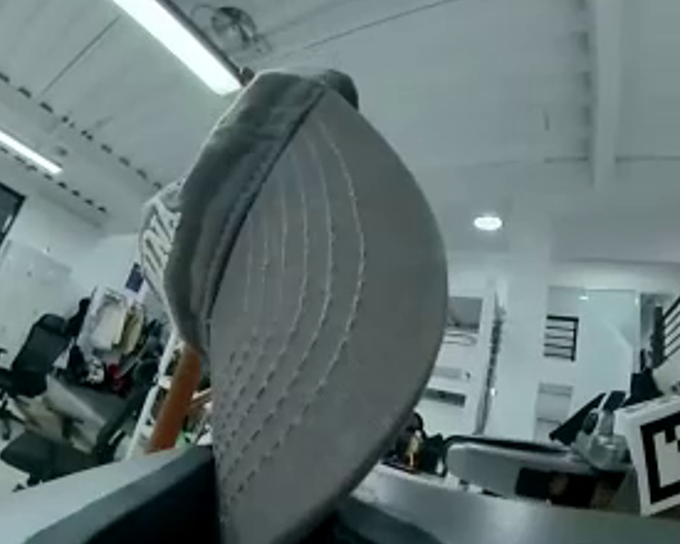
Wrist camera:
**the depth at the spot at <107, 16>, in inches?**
I'd say 65.1 in.

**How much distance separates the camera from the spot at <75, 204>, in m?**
Approximately 4.329 m.

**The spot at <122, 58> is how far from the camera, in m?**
About 1.983 m.

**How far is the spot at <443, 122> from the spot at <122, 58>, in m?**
Best guess: 2.097 m.

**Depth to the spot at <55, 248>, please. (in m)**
It's about 4.140 m away.

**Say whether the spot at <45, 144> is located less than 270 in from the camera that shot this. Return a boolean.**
true

